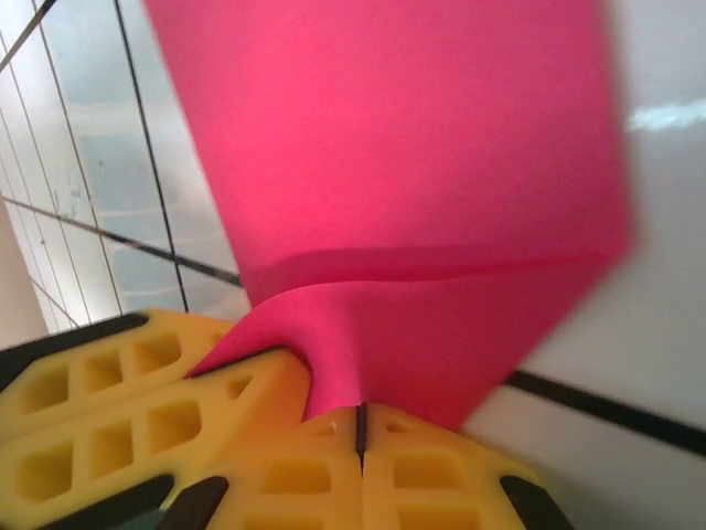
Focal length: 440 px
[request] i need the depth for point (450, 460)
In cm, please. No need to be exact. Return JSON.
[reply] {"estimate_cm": 7}
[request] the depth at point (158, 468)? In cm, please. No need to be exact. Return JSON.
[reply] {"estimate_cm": 8}
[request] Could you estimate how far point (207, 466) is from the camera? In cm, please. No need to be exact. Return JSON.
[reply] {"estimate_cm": 8}
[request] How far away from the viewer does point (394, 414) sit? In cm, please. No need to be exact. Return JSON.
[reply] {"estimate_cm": 8}
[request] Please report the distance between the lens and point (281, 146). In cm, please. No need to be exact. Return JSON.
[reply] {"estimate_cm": 9}
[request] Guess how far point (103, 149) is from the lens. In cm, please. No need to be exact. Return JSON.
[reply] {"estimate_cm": 18}
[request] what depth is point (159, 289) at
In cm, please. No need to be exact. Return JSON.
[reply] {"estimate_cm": 18}
